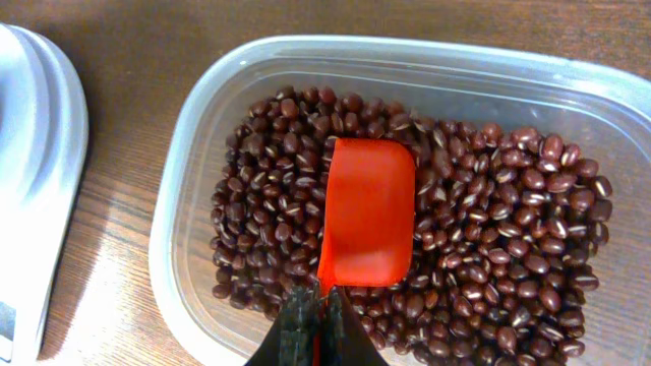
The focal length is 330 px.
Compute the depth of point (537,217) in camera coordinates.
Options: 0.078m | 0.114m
0.114m
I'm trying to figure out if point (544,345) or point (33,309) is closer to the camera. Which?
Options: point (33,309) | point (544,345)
point (544,345)
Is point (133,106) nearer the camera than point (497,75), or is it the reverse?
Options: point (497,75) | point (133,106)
point (497,75)
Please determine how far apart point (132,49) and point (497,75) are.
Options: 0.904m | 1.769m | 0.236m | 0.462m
0.236m
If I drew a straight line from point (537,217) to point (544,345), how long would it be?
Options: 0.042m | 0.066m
0.042m
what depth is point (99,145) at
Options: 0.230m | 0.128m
0.230m
